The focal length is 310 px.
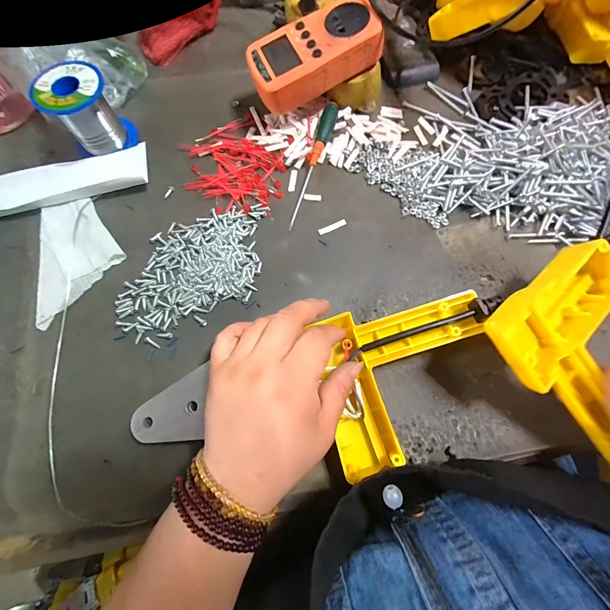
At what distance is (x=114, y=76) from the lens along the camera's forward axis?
353 millimetres

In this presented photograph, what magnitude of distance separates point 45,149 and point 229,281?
286 mm

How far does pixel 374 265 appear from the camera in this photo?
0.943 feet

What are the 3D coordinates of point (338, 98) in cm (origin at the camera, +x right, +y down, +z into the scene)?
(3.7, -22.9, 33.9)

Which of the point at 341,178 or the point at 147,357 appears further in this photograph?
the point at 341,178

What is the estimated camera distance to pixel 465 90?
0.357 meters

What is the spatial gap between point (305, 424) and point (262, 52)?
34.3cm

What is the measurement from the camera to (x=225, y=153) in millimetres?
329

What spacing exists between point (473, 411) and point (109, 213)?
380mm

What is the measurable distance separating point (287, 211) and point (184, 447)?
0.751 feet

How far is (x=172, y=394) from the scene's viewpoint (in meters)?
0.236

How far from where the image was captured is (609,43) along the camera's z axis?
1.127ft

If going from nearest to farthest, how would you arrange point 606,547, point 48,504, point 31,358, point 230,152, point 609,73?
point 606,547, point 48,504, point 31,358, point 230,152, point 609,73

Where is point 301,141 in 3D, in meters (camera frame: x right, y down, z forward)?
(-0.004, -0.178, 0.333)

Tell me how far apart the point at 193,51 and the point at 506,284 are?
18.10 inches

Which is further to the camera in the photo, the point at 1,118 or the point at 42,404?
the point at 1,118

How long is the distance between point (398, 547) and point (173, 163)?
0.378 metres

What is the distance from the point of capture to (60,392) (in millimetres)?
256

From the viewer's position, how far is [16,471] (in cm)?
23.4

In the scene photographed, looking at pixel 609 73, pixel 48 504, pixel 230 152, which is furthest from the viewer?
pixel 609 73

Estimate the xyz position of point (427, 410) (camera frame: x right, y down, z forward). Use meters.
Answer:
(0.099, 0.085, 0.247)

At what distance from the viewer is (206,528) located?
0.553ft

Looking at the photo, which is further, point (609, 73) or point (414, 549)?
point (609, 73)
